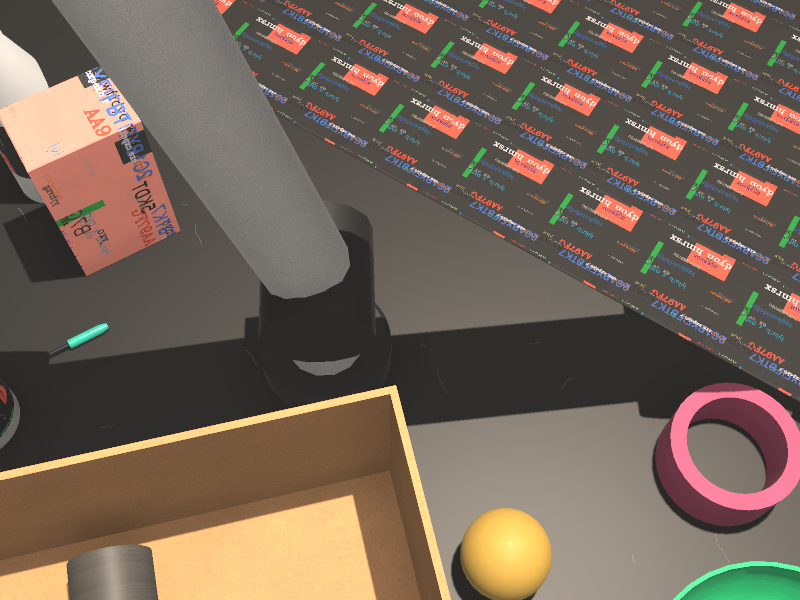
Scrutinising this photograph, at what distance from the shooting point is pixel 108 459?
24.88 inches

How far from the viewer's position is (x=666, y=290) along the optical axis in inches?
67.78

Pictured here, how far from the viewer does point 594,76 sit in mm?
1924

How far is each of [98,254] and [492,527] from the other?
403 mm

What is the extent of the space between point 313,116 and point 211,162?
4.505 feet

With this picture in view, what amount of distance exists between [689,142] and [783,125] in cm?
18.4

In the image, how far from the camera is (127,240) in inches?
34.00

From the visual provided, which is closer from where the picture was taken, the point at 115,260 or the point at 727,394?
the point at 727,394

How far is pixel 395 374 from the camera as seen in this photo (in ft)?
2.746

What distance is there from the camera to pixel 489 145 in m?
1.850

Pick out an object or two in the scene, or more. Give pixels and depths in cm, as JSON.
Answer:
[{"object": "ball", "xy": [506, 554], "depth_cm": 70.7}, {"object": "plug", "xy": [81, 338], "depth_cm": 84.0}]

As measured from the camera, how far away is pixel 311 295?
26.56 inches

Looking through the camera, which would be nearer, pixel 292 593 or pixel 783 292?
pixel 292 593

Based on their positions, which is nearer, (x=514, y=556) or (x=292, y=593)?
(x=514, y=556)

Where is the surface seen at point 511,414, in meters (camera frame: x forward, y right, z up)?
(0.822, 0.091, -0.093)

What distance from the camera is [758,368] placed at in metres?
1.659

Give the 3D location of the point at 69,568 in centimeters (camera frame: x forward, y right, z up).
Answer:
(71.5, -23.3, -19.0)

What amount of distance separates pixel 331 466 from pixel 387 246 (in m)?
0.224
